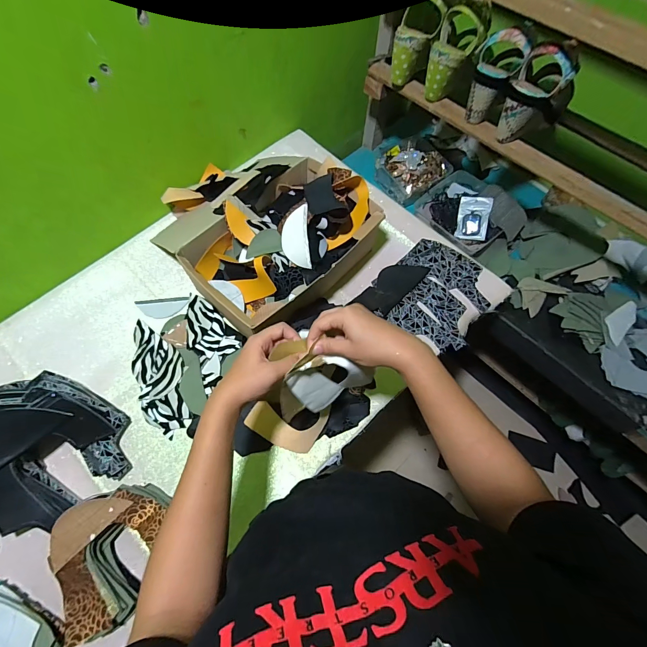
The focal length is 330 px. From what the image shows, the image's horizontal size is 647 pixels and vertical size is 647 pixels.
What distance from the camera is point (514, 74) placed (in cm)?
59.8

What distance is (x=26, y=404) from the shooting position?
1.489ft

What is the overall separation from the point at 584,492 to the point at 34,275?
1.717m

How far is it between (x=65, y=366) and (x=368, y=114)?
0.920m

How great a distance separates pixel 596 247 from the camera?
779 mm

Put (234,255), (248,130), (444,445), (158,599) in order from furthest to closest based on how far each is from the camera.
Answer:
(248,130) > (234,255) > (444,445) > (158,599)

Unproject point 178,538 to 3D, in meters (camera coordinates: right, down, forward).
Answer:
(-0.134, 0.198, 0.289)

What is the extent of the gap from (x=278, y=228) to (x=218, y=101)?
274 millimetres

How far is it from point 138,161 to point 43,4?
0.715 ft

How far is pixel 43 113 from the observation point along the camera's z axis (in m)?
0.462

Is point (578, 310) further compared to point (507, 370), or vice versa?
point (507, 370)

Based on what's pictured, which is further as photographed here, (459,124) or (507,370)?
(507,370)

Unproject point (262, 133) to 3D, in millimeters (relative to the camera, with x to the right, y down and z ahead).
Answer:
(-141, -426, 756)

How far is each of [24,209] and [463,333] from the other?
2.579 feet

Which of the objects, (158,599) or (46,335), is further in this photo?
(46,335)

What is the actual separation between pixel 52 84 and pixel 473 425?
683 mm

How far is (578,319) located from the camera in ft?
2.466

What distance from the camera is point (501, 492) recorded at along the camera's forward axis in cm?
31.5

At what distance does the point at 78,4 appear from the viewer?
0.412m

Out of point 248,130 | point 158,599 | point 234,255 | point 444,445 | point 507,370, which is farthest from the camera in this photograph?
point 507,370

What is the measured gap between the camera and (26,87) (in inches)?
17.03

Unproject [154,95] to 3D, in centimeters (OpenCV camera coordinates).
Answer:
(-27.4, -36.6, 53.5)

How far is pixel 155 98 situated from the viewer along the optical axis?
538 mm
